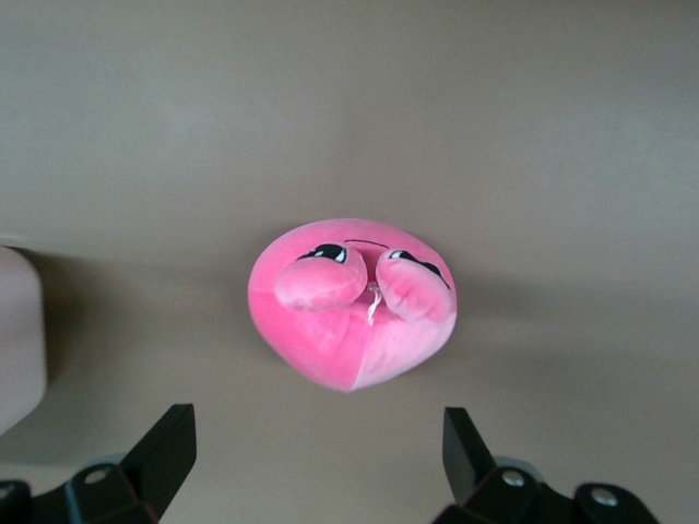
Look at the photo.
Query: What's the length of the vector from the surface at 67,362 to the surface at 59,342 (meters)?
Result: Somewhere around 0.025 m.
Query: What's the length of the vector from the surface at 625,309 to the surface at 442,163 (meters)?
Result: Somewhere around 0.246 m.
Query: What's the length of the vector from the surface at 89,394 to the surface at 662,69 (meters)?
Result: Somewhere around 0.689 m.
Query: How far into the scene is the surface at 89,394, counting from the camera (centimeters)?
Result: About 48.0 cm from the camera.
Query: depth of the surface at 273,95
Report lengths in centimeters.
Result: About 41.4 cm from the camera.
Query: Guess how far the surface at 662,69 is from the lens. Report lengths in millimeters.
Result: Estimated at 398 mm.
